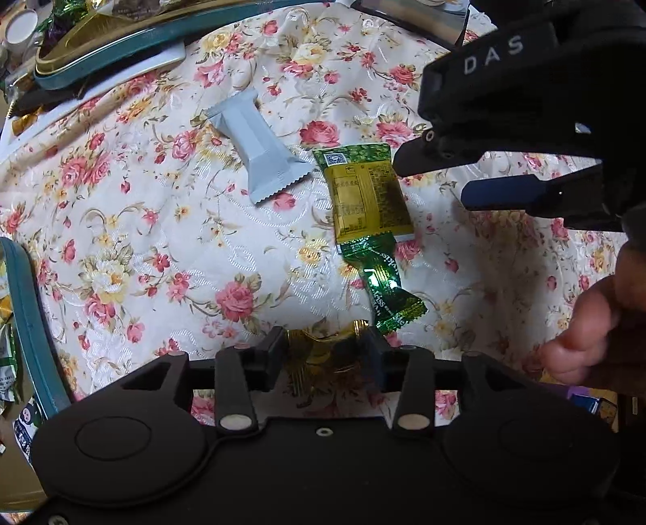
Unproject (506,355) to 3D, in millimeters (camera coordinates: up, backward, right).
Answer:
(-65, -177, 127)

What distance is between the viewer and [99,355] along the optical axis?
147mm

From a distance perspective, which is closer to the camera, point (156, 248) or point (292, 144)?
point (156, 248)

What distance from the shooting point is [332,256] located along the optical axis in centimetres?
17.8

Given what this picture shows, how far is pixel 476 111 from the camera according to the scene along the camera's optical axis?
0.219 ft

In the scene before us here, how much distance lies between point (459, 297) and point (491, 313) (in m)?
0.03

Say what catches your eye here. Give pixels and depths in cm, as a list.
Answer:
- yellow-green packet (365, 194): 17.7 cm
- grey-white packet (261, 152): 16.5 cm
- green candy (386, 287): 17.0 cm
- gold-wrapped candy (319, 355): 16.4 cm

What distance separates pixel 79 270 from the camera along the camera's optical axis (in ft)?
0.51

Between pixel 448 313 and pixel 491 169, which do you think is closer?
pixel 448 313

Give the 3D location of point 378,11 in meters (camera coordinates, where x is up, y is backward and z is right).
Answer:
(0.270, -0.235, 0.057)

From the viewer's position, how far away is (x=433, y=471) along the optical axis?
4.5 centimetres

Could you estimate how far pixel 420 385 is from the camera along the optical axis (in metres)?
0.07

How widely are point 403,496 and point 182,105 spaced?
0.25 meters

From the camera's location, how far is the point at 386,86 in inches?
8.39

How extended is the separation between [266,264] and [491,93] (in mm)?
144

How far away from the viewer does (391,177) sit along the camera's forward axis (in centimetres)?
18.3

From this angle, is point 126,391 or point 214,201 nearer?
point 126,391

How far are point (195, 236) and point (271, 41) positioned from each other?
167mm
